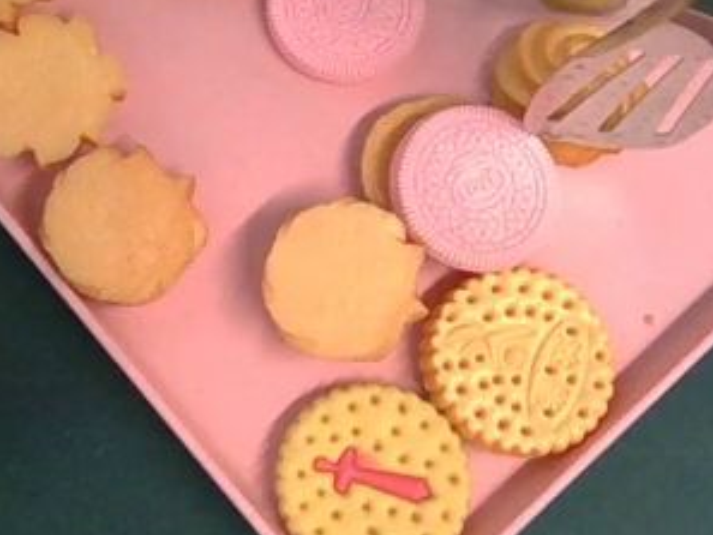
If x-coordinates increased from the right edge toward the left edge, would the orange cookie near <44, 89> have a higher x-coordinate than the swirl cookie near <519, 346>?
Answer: Yes.
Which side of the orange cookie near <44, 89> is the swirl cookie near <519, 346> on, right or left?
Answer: Right.
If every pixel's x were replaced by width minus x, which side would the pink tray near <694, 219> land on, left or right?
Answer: Left.
